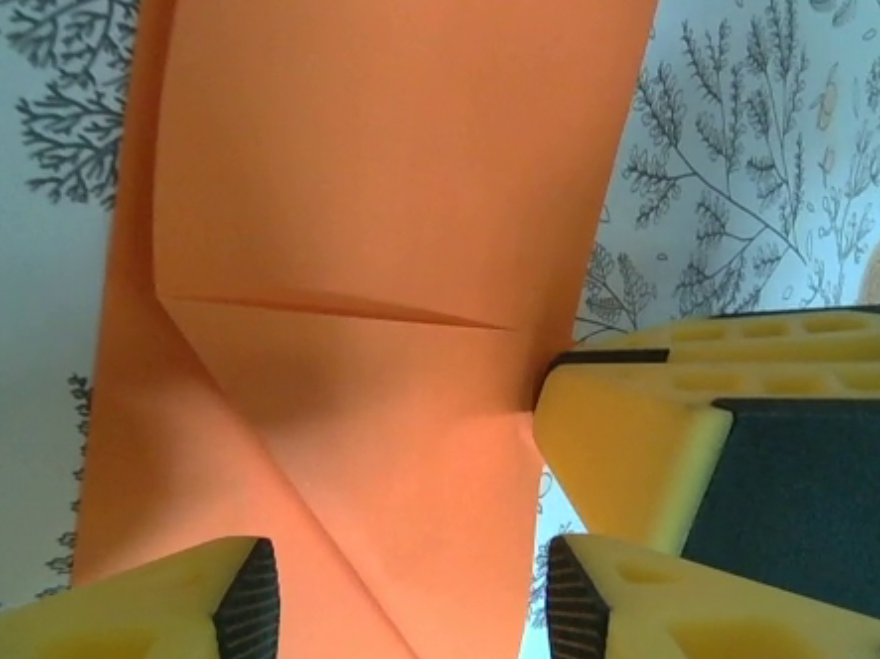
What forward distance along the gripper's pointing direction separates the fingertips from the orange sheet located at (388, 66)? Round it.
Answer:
0.04 m
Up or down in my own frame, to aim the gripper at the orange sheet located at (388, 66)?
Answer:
up
